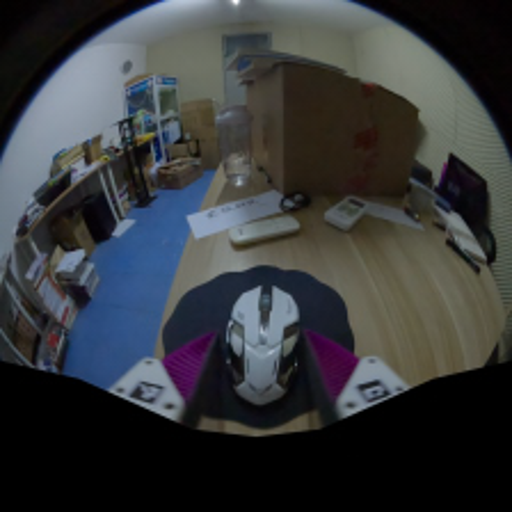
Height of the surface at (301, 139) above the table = 14 centimetres.
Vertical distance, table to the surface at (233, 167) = 5 centimetres.
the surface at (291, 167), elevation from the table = 7 centimetres.
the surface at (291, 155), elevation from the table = 10 centimetres.
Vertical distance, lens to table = 21 centimetres.
